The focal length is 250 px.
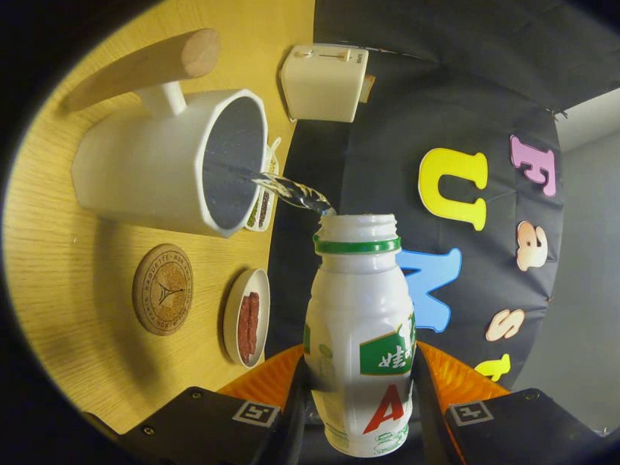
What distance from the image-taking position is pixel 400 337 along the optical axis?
91mm

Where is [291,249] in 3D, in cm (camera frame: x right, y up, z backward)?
(-5.8, -5.6, -74.4)

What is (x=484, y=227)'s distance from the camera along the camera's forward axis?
2.304ft

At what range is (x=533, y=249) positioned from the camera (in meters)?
0.680

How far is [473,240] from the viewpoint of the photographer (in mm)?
705

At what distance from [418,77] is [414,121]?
0.830ft

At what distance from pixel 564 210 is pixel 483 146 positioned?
0.564 metres

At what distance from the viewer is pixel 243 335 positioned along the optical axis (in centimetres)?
35.5

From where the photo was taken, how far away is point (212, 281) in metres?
0.318

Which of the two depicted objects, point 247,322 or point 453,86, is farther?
point 453,86

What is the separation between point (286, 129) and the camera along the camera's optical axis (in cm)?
62.1

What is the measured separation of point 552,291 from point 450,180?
75.9 centimetres

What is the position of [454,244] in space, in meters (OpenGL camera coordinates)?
(0.467, -0.041, -0.709)

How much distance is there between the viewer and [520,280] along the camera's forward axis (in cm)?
68.3

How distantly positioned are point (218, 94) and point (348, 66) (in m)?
0.413

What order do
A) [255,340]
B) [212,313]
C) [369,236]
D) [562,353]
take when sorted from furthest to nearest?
[562,353]
[255,340]
[212,313]
[369,236]

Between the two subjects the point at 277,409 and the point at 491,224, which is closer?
the point at 277,409

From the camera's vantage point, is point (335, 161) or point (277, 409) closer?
point (277, 409)

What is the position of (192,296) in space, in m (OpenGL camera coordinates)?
(-0.141, -0.080, -0.259)

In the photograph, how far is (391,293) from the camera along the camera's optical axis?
0.096 meters

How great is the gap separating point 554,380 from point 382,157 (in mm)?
1665

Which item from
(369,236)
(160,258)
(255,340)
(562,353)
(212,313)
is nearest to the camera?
(369,236)

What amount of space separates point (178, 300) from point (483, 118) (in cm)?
110.2
